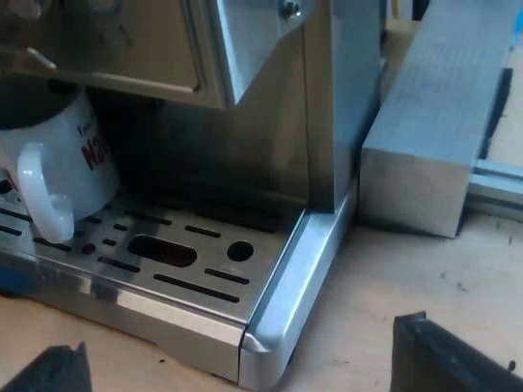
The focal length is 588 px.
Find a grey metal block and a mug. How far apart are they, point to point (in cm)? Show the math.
Grey metal block: at (432, 126), depth ≈ 44.2 cm
Mug: at (50, 159), depth ≈ 41.2 cm
Difference across the image ≈ 27.7 cm
Depth difference = 44.2 - 41.2 = 3.0 cm
Straight-line distance = √(difference across the image² + depth difference²) = √(27.7² + 3.0²) = 27.9 cm
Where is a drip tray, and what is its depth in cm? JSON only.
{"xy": [185, 290], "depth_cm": 40.9}
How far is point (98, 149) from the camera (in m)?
0.443
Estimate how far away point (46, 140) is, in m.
0.404
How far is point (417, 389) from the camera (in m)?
0.101
